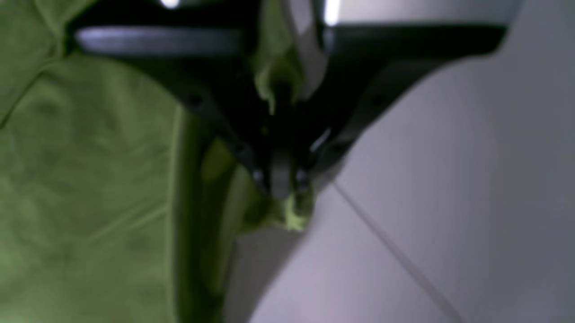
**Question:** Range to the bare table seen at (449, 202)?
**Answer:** Approximately 13.2 cm.

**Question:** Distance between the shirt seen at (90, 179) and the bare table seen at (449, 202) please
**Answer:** Approximately 21.1 cm.

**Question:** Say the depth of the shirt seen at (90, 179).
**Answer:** Approximately 14.9 cm.

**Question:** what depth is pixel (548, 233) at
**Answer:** Approximately 12.8 cm.

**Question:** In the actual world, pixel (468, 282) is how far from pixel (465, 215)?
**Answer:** Approximately 3.7 cm.

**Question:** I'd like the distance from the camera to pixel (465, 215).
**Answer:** Approximately 13.1 cm.

